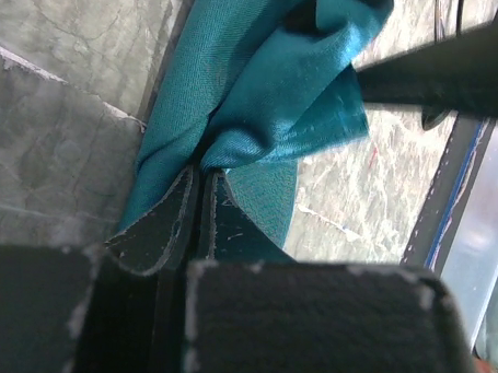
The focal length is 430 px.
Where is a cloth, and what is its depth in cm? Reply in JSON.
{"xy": [257, 96], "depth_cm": 13.0}
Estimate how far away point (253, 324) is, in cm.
3.0
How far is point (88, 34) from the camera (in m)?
0.117
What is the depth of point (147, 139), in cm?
13.4
